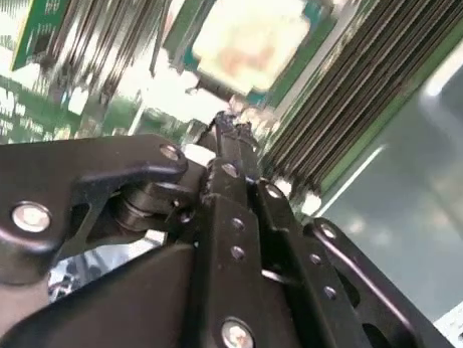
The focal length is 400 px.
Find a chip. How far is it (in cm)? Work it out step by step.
Pixel: (249, 25)
Endpoints: (212, 9), (290, 58)
Apparent size = sqrt((290 - 212)**2 + (58 - 9)**2) = 92 px
True size ~ 4.2 cm
Distance = focal length * true size / apparent size = 400 * 4.2 / 92 = 18.3 cm
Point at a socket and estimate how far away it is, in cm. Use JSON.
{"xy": [305, 39], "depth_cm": 18.3}
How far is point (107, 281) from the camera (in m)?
0.07
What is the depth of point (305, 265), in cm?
9.2
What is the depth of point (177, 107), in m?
0.20
